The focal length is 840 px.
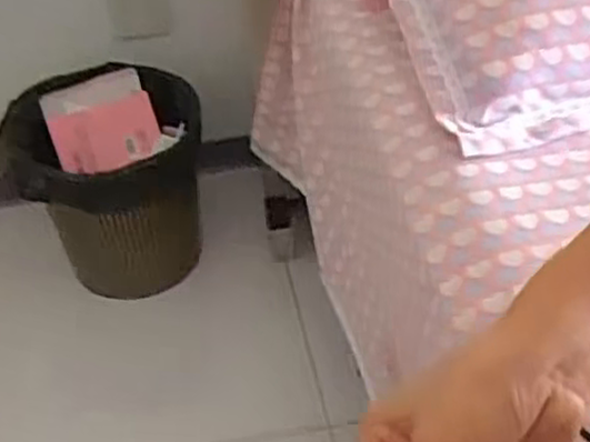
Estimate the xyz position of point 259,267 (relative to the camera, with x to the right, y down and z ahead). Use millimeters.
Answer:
(-54, 70, 1264)

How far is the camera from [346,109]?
2.531ft

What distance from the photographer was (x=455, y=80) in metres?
0.709

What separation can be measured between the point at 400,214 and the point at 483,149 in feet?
0.277

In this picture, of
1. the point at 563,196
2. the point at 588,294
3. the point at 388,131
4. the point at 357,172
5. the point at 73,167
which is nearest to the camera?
the point at 588,294

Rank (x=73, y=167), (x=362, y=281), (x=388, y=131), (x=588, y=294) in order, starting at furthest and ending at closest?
(x=73, y=167), (x=362, y=281), (x=388, y=131), (x=588, y=294)

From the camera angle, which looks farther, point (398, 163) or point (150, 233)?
point (150, 233)

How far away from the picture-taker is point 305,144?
3.431 feet

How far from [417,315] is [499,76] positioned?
209 mm

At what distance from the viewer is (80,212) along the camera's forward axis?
3.622 feet

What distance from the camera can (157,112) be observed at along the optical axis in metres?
1.196

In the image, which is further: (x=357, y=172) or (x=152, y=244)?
(x=152, y=244)

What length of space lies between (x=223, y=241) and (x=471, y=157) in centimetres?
60.2

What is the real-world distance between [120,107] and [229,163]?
0.821 ft

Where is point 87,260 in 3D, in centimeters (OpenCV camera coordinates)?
(-29.4, 5.6, 117.8)

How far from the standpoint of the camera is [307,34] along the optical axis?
1003 millimetres

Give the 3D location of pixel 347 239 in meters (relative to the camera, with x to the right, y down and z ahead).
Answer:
(0.057, 0.020, 0.913)

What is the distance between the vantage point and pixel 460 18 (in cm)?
71.6

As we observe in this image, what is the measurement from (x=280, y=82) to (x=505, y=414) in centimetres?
78.5

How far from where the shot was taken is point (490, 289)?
596 millimetres

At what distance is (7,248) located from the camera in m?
1.414

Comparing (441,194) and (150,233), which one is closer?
(441,194)

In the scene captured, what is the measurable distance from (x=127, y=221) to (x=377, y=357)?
429 millimetres
